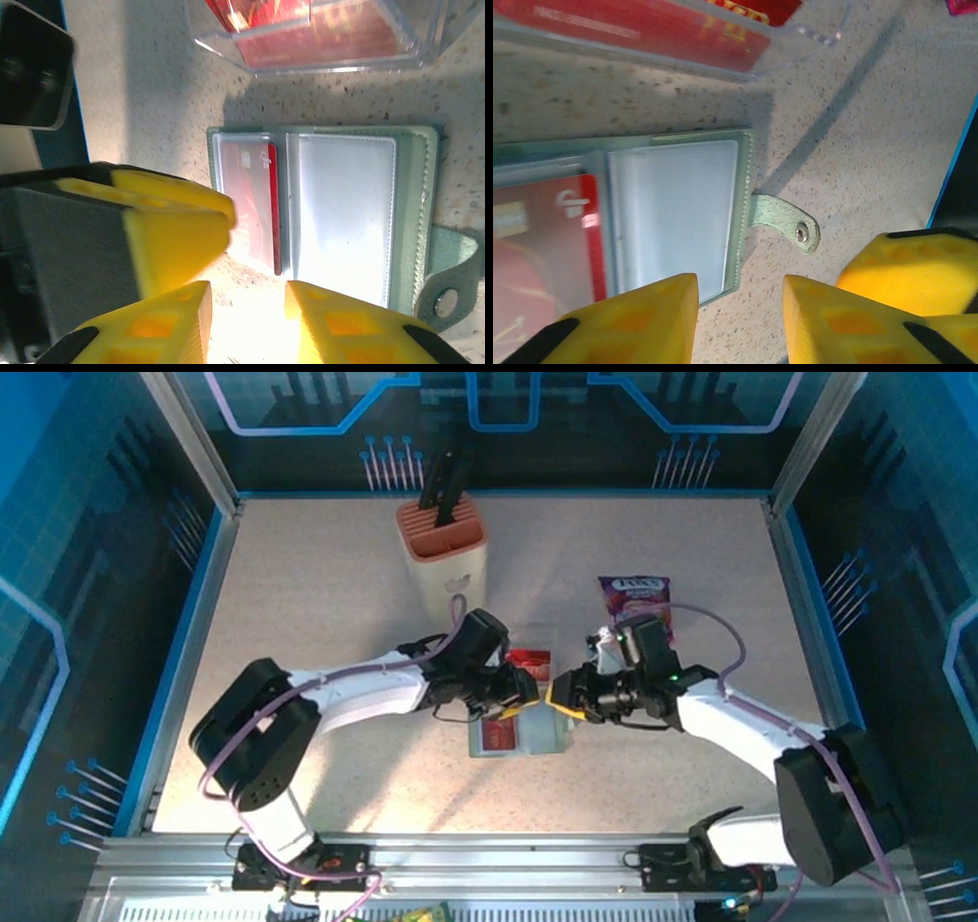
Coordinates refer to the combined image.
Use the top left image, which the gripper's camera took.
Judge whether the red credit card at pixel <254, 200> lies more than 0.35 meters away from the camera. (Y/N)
N

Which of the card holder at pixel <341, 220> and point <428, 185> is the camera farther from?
the card holder at pixel <341, 220>

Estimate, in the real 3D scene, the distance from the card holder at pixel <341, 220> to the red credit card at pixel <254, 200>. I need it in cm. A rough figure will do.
around 6 centimeters

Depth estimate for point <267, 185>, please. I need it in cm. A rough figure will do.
around 18 centimeters

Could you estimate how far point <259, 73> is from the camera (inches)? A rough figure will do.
around 7 inches

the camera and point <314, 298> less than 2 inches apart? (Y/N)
N

